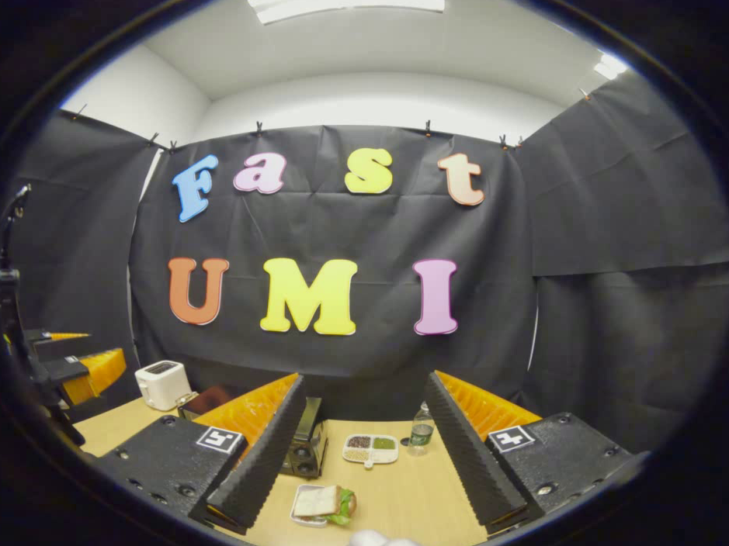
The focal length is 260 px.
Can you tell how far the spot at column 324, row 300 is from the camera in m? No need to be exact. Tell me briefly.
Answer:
I'd estimate 0.85 metres.
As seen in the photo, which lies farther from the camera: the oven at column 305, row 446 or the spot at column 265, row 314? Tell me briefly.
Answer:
The spot at column 265, row 314 is the more distant one.
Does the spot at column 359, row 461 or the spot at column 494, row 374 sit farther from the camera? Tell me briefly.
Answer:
It's the spot at column 494, row 374.
